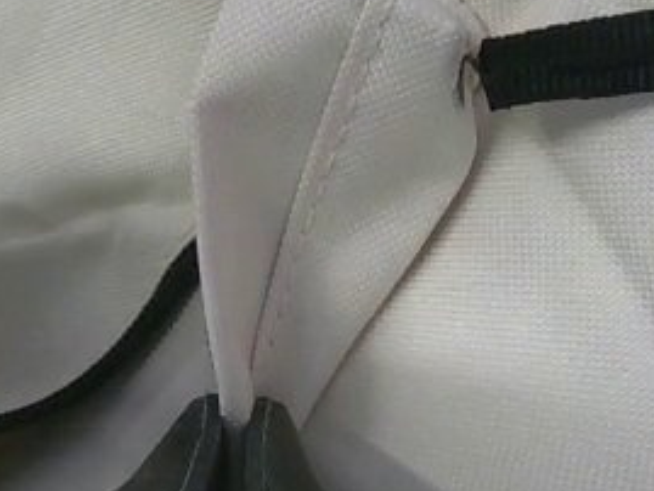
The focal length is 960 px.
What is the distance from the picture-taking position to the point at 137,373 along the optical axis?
0.164 m

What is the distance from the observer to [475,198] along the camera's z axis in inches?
5.53

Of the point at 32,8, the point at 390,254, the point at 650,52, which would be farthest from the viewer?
the point at 32,8

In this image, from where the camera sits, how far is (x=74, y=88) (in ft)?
0.528

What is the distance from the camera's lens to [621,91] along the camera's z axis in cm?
12.3

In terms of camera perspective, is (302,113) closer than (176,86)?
Yes

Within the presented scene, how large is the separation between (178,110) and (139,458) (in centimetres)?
6.0

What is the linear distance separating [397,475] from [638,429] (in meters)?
0.036

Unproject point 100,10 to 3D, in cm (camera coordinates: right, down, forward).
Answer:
(-3.7, -3.9, 15.9)

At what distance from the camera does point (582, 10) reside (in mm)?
126

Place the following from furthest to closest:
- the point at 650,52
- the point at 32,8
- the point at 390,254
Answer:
the point at 32,8 → the point at 390,254 → the point at 650,52

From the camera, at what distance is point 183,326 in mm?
160

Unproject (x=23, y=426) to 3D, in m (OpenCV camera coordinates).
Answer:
(-0.054, 0.032, 0.166)

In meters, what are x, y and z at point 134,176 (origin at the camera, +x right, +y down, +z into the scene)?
(-0.032, -0.011, 0.158)

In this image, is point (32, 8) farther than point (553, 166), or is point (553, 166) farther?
point (32, 8)

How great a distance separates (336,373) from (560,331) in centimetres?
3.5

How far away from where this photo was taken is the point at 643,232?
127mm

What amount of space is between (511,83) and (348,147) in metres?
0.023

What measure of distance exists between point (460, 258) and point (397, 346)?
0.016 metres

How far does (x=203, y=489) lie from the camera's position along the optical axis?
10.4cm

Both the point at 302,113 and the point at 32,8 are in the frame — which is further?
the point at 32,8

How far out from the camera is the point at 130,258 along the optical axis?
16.3cm

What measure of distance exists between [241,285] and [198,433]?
23 mm
